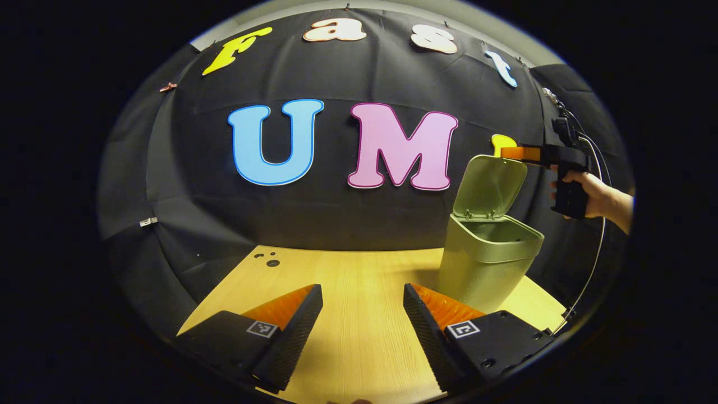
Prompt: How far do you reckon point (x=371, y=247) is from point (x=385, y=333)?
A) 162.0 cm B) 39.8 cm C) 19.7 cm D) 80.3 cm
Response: B) 39.8 cm

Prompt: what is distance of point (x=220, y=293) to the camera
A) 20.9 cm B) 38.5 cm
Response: B) 38.5 cm

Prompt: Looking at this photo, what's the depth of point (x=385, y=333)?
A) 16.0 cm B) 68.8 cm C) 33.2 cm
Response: C) 33.2 cm

